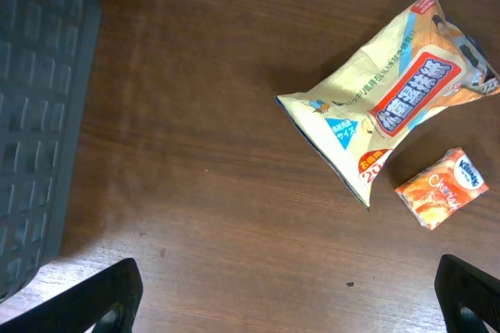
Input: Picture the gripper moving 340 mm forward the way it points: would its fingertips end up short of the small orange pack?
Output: No.
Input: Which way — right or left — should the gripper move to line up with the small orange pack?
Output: right
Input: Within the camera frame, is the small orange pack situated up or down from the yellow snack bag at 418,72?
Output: down
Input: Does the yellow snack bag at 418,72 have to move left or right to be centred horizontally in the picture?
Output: left
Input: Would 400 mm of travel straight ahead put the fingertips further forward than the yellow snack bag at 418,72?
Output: Yes.
